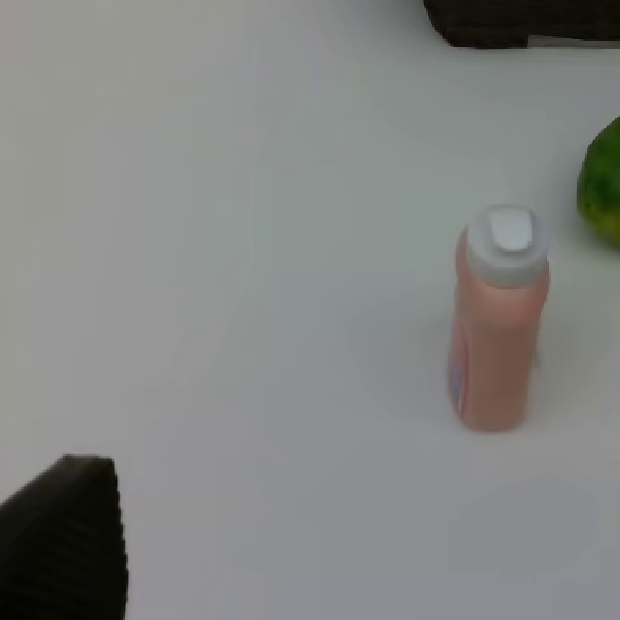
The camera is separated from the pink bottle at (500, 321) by 32.9 cm.
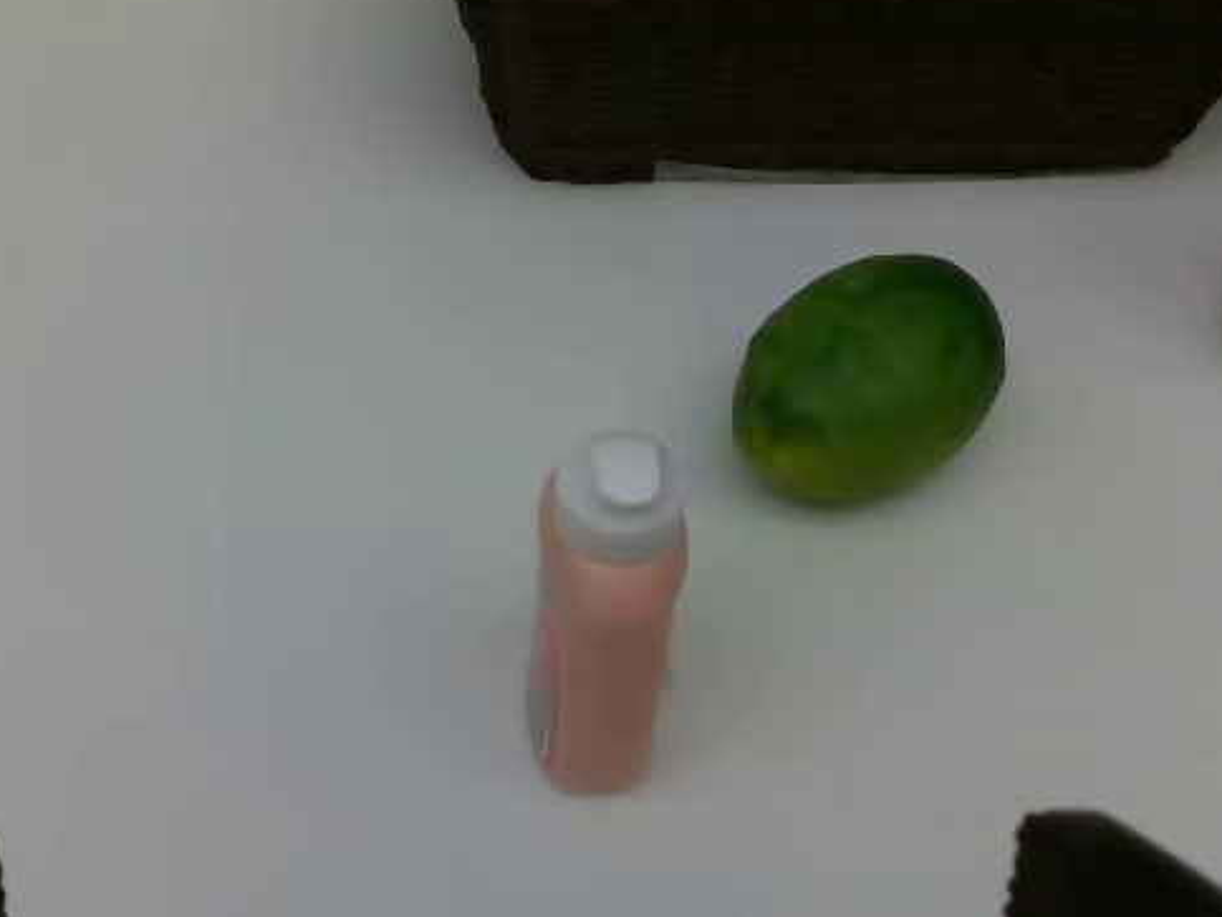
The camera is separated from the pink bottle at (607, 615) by 33.0 cm.
